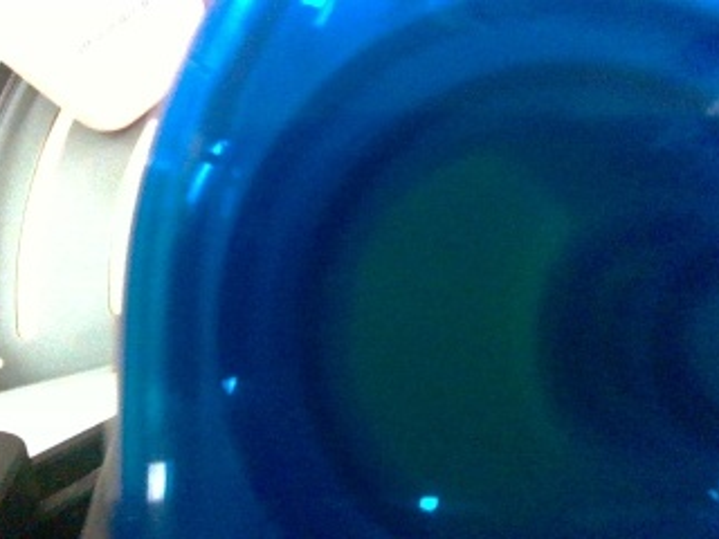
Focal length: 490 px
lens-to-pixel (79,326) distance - 20.0 cm.
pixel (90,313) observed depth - 20.1 cm.
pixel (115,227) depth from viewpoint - 20.6 cm.
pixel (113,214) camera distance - 20.6 cm.
